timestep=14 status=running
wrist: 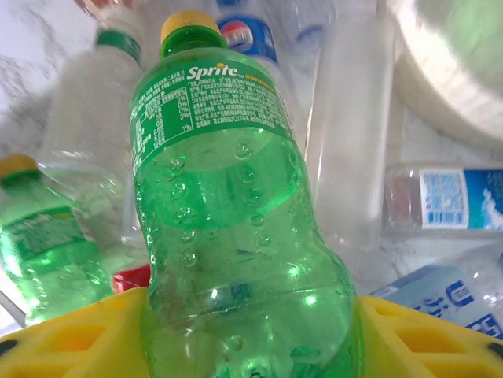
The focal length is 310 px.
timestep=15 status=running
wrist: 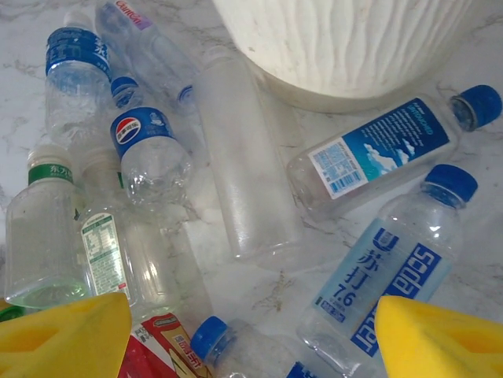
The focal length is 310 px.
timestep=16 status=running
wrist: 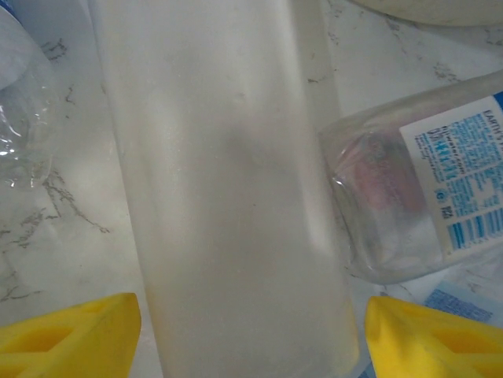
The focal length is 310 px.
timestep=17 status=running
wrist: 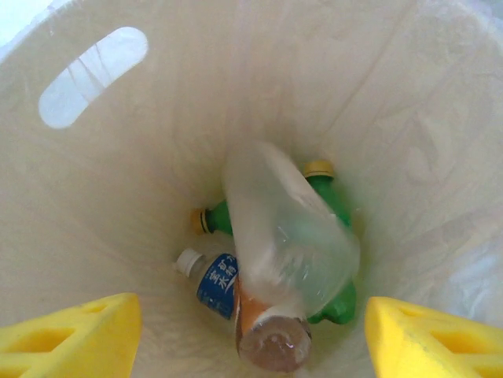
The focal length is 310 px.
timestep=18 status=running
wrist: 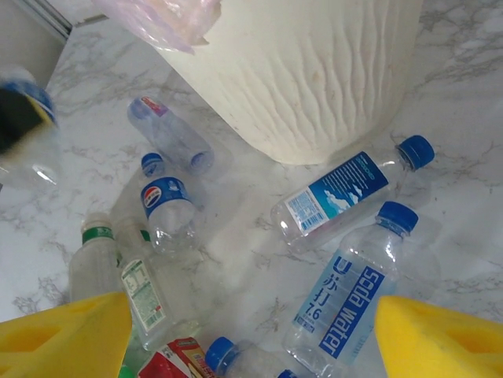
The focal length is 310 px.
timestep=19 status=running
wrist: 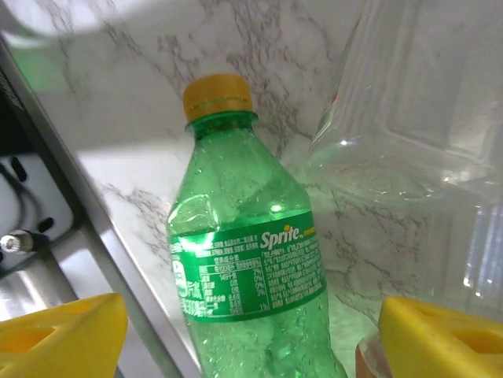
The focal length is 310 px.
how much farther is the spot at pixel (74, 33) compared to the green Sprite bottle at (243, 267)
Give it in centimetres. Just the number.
7.6

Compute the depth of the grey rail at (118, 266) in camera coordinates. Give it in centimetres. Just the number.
17.3

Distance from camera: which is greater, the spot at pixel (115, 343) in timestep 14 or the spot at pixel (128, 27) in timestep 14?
spot at pixel (128, 27) in timestep 14

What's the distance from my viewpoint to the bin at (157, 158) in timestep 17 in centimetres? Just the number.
28.7

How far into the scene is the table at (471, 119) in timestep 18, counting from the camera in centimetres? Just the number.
31.7

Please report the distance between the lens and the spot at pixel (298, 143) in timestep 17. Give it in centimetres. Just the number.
32.5

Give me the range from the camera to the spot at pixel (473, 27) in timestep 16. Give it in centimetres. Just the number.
13.7

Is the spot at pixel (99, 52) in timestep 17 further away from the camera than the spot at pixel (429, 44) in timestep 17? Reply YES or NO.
YES.

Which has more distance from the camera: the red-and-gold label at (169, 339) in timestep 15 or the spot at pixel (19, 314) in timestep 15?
spot at pixel (19, 314) in timestep 15

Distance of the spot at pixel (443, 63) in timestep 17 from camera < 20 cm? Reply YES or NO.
YES.

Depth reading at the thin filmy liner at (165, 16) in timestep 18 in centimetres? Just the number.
17.0

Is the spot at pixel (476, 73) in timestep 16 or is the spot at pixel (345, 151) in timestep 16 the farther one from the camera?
spot at pixel (476, 73) in timestep 16

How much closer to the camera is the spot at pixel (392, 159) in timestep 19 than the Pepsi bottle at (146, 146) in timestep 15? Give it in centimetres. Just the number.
16.7

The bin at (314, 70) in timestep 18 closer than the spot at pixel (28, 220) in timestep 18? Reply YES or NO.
YES.

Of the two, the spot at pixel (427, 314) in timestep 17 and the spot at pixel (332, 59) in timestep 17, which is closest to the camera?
spot at pixel (427, 314) in timestep 17

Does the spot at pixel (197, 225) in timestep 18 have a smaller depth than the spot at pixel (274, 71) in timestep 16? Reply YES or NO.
NO.

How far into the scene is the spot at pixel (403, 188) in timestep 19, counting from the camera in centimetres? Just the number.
12.3

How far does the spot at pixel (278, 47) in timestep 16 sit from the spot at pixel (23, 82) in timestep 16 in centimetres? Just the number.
9.5

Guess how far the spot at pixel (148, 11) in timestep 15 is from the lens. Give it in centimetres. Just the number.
39.4

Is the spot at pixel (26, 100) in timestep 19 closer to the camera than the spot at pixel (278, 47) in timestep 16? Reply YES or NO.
NO.

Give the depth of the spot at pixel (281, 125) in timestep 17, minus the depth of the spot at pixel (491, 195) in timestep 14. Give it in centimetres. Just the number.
11.3

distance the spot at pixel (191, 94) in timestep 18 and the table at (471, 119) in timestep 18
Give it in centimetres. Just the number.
37.4

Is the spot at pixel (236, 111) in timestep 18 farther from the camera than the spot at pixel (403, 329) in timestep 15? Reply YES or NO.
YES.

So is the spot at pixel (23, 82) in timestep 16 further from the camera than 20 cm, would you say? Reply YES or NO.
NO.

